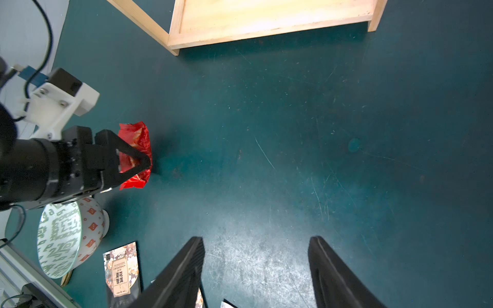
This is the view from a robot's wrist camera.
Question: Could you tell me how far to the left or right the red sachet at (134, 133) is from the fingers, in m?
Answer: For the red sachet at (134, 133): 0.179 m left.

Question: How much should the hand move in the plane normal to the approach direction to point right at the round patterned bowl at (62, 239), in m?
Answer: Aligning the claw with the round patterned bowl at (62, 239) in the gripper frame takes 0.327 m left and 0.172 m down.

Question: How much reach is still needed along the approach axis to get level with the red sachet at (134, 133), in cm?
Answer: Something like 17.9 cm.

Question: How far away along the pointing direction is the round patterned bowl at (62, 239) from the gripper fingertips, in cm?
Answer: 13.6 cm more.

